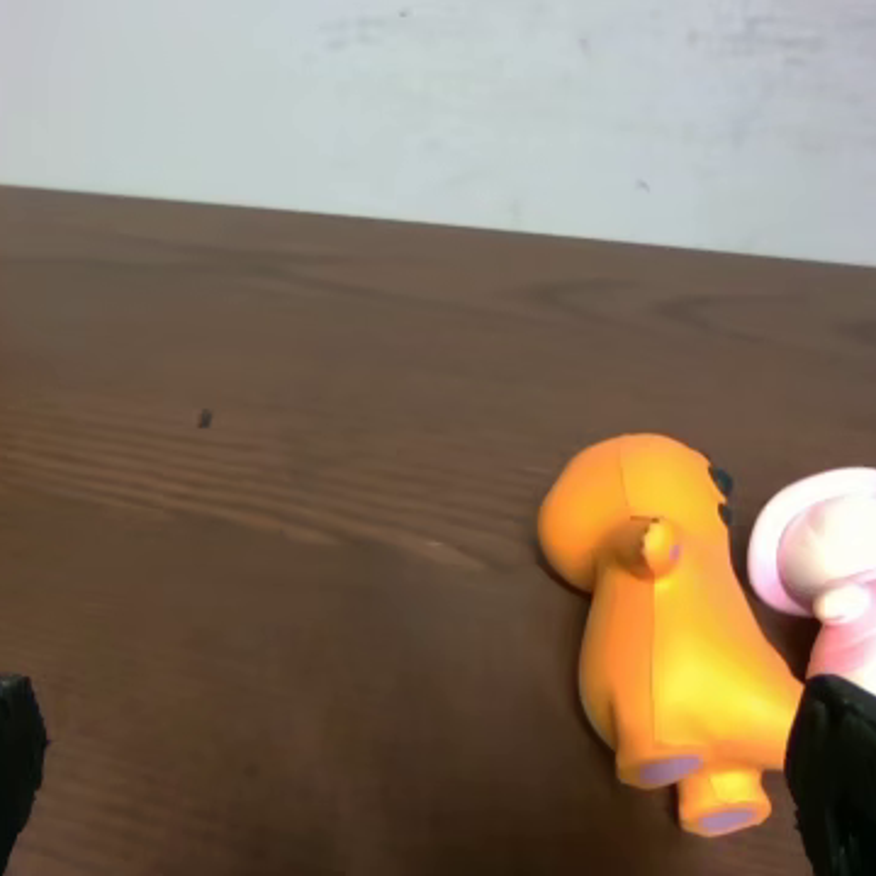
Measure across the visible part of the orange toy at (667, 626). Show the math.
Physical span ≈ 13.2 cm
Edge pixels: (603, 441), (737, 828)
Apparent span = √((737 - 603)² + (828 - 441)²) = 410 px
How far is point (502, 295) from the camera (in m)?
0.521
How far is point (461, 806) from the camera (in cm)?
24.6
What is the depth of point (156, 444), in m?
0.390
